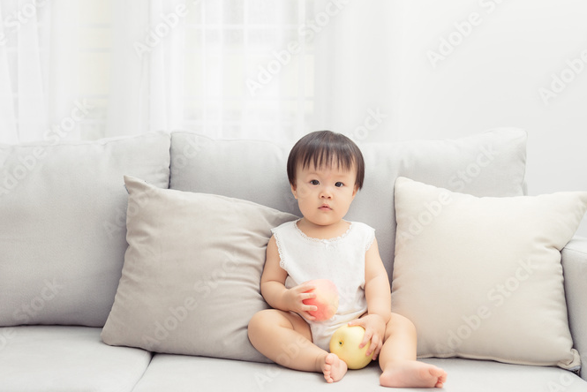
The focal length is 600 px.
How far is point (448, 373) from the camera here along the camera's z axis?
136 cm

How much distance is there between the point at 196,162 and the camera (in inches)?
66.5

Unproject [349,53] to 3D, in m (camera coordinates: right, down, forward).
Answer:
(0.21, -0.53, 2.25)

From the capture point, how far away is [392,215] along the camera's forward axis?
1657mm

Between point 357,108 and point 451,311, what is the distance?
3.32ft

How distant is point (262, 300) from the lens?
150cm

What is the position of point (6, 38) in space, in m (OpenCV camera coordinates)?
(-1.11, -0.61, 2.21)

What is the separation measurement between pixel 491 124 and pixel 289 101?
2.58 ft

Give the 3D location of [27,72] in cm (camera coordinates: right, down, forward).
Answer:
(-103, -48, 222)

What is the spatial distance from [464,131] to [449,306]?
1095 millimetres

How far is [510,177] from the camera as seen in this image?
66.6 inches

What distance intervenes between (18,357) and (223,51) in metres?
1.38

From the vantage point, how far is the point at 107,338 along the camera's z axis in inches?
57.1

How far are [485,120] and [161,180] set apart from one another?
4.40 ft

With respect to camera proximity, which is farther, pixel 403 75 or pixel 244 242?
pixel 403 75

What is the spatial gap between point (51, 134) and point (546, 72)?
6.25 ft

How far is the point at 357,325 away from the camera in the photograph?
1.42 meters

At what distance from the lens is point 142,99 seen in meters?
2.22

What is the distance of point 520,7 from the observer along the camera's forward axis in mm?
2355

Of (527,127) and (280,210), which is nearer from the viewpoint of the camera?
(280,210)
